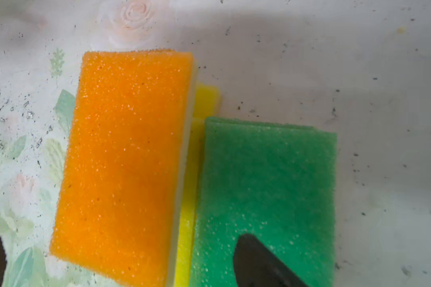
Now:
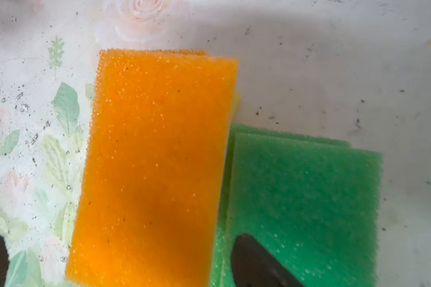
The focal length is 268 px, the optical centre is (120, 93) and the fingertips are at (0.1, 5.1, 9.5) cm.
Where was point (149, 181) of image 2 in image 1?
[119, 164]
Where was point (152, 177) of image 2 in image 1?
[121, 160]
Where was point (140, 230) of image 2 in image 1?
[111, 207]
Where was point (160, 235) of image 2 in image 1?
[127, 211]
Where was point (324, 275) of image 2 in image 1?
[287, 250]
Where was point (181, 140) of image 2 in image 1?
[144, 126]
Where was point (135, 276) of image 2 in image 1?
[107, 248]
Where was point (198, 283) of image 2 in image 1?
[159, 251]
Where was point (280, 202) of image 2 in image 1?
[246, 183]
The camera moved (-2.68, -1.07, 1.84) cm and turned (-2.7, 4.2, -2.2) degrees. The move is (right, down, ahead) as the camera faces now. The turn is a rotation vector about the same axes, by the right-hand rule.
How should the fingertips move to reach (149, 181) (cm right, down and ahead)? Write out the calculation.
Same point in image 1: (119, 164)
Lens distortion: small
Corrected for the turn = (119, 164) rotated by (2.7, -4.2, 2.2) degrees = (97, 150)
Parallax in x = 97 - 149 = -52 px
Pixels from centre = 97 - 120 = -23 px
Depth = (focal length * move right - pixels from centre * move ahead) / parallax = (268 * (-2.68) - (-23) * 1.84) / (-52) = (-718.24 - (-42.32)) / (-52) = -675.92 / (-52) = 13.0 cm
Right of the camera ~ 1.4 cm
Down from the camera ~ 4.0 cm
Offset = (right, down, depth) - fingertips = (1.4, 4.0, 13.0) - (0.1, 5.1, 9.5) = (1.3, -1.1, 3.5) cm
Is that point where the fingertips would close? no
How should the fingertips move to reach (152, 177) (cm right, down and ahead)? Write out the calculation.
Same point in image 1: (121, 160)
Lens distortion: small
Corrected for the turn = (121, 160) rotated by (2.7, -4.2, 2.2) degrees = (99, 147)
Parallax in x = 99 - 152 = -53 px
Pixels from centre = 99 - 120 = -21 px
Depth = (focal length * move right - pixels from centre * move ahead) / parallax = (268 * (-2.68) - (-21) * 1.84) / (-53) = (-718.24 - (-38.64)) / (-53) = -679.6 / (-53) = 12.8 cm
Right of the camera ~ 1.5 cm
Down from the camera ~ 3.7 cm
Offset = (right, down, depth) - fingertips = (1.5, 3.7, 12.8) - (0.1, 5.1, 9.5) = (1.4, -1.4, 3.3) cm
Is that point where the fingertips would close? no
